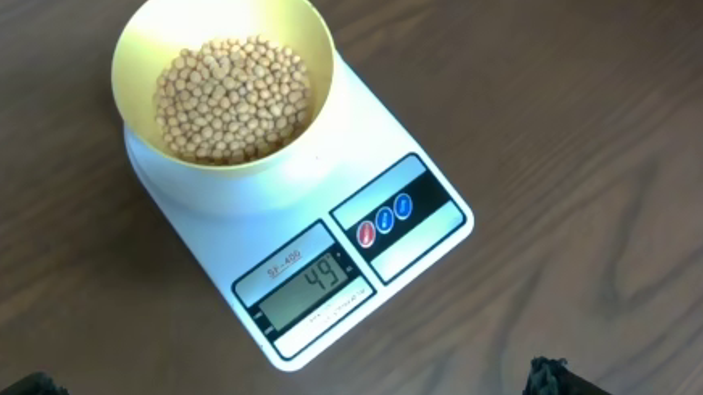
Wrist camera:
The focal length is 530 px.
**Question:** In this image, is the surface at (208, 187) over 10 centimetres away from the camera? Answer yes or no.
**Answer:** Yes

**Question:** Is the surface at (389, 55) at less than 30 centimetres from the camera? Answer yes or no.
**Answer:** No

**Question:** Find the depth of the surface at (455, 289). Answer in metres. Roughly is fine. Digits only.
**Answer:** 0.33

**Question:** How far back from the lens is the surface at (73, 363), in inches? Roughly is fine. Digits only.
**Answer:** 12

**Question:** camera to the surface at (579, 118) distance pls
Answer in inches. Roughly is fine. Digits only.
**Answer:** 15

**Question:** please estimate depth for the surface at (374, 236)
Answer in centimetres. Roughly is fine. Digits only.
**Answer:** 32

